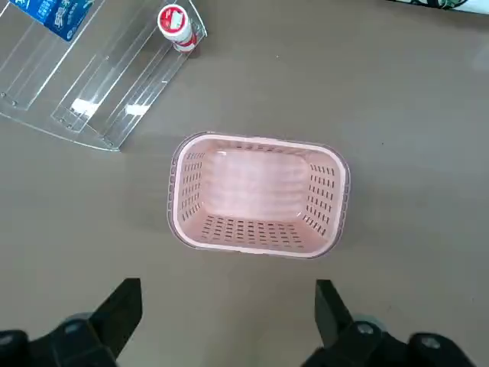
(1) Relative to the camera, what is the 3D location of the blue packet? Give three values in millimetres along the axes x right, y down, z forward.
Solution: (-245, -229, 392)
